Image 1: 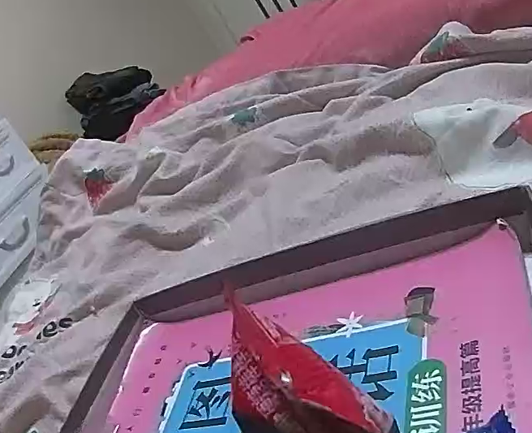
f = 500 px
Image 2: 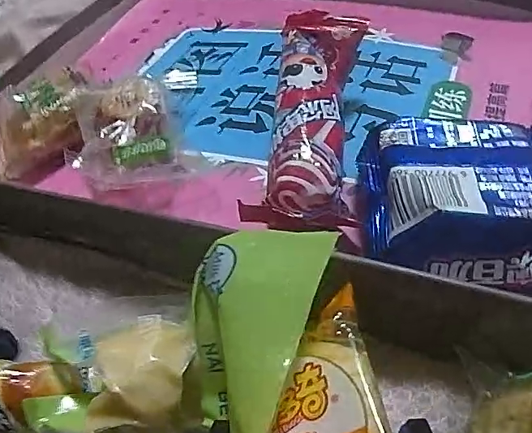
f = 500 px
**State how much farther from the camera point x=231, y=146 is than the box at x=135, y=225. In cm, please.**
5.5

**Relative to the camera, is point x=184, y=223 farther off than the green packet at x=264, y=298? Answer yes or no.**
Yes.

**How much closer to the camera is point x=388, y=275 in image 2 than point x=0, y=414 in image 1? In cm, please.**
28.5

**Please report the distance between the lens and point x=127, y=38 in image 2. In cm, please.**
30.9

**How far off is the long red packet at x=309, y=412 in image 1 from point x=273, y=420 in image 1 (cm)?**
0.7

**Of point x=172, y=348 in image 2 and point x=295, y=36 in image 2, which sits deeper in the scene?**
point x=295, y=36 in image 2

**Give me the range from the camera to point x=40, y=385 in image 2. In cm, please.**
12.5

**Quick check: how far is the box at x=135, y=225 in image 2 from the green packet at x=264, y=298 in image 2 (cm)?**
6.2

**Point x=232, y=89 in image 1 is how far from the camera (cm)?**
66.5

